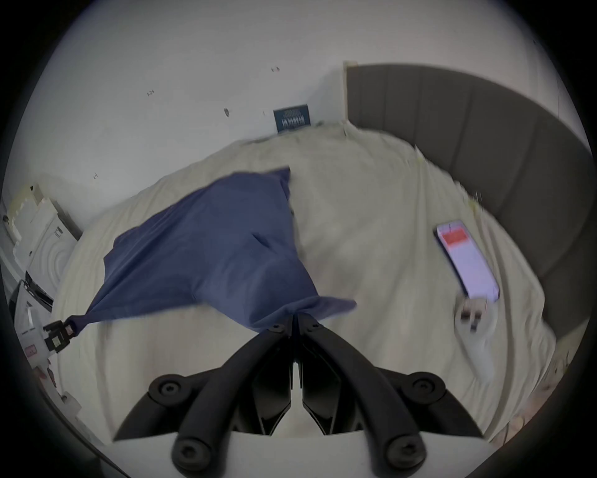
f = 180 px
point (234, 188) z-depth	14.0 inches
point (429, 267) distance from viewpoint	8.5 inches
point (332, 94) depth from viewpoint	27.4 inches
direct distance point (350, 261)–point (223, 195)	11.4 inches
